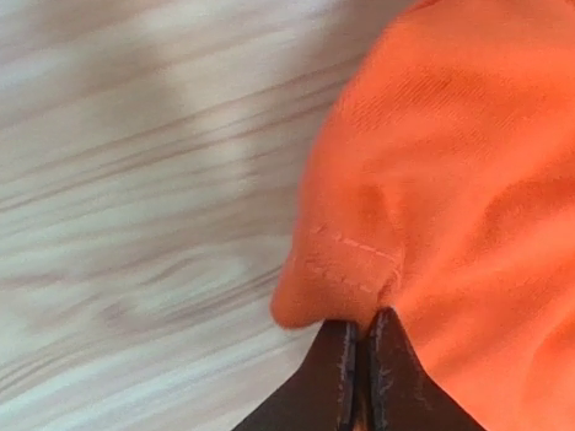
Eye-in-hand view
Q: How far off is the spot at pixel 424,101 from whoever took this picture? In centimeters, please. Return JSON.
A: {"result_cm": 14.3}
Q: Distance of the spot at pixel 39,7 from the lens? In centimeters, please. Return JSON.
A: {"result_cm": 13.3}
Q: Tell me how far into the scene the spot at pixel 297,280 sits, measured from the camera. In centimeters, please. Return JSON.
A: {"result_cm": 14.7}
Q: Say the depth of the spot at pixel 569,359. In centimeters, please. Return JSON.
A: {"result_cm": 16.7}
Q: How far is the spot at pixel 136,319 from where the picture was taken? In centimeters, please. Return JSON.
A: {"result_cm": 16.1}
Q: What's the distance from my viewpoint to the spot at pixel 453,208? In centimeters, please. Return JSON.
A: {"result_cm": 15.0}
